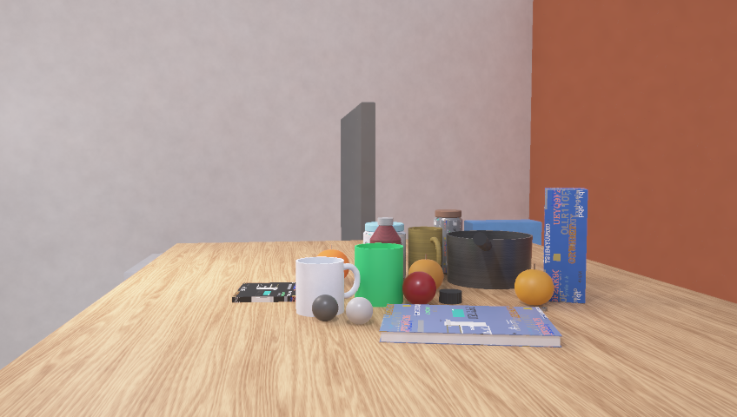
From the mug at (380,273), how far is pixel (567,226)?
A: 19cm B: 33cm
-> B
how far away is the cap at (450,296) from the camera in this shot
A: 101cm B: 142cm
-> A
Estimate how far the ball at (325,307) lies from the cap at (450,296) in the physical scene.
A: 49cm B: 12cm C: 24cm
-> C
